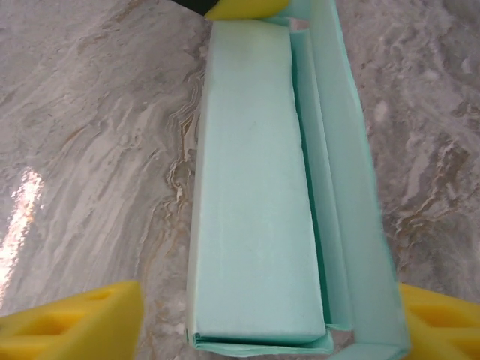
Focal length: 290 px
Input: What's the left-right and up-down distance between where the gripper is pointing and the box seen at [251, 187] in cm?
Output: 0.3 right, 2.3 up
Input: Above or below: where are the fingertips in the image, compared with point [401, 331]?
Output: above
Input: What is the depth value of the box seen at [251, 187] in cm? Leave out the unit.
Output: 10.8
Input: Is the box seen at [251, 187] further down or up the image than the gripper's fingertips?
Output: up
